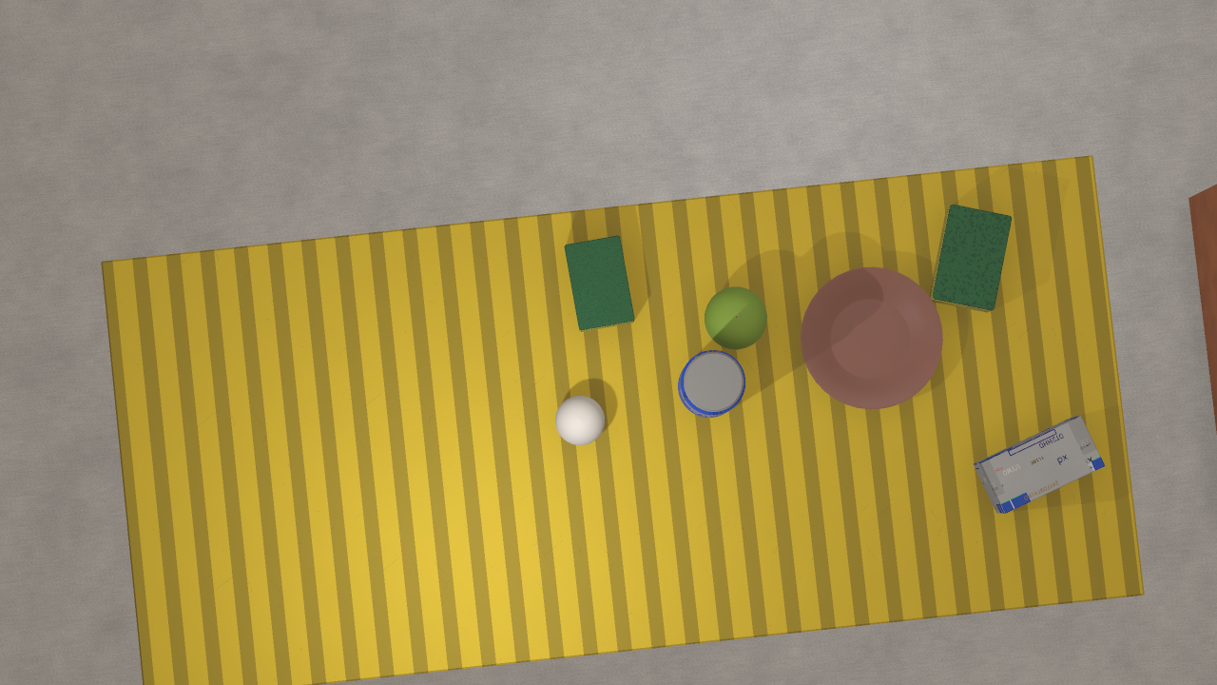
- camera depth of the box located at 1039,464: 10.5 ft
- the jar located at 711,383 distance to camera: 10.3 ft
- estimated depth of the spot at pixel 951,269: 10.6 ft
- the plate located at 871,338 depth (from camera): 10.7 ft
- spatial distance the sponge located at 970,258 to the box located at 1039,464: 0.8 ft
